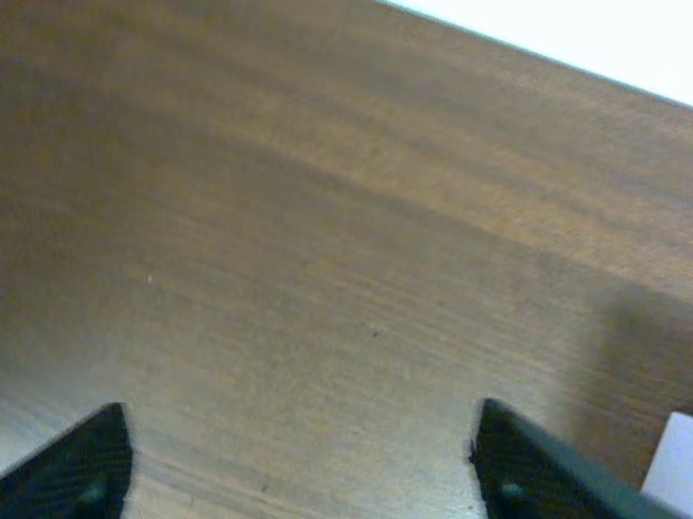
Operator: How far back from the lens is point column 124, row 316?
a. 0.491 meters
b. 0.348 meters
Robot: b
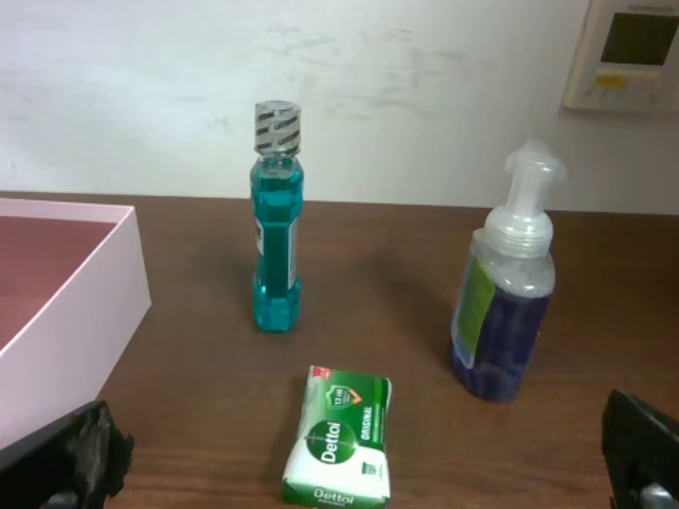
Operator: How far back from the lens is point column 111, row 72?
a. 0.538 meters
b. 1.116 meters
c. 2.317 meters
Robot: a
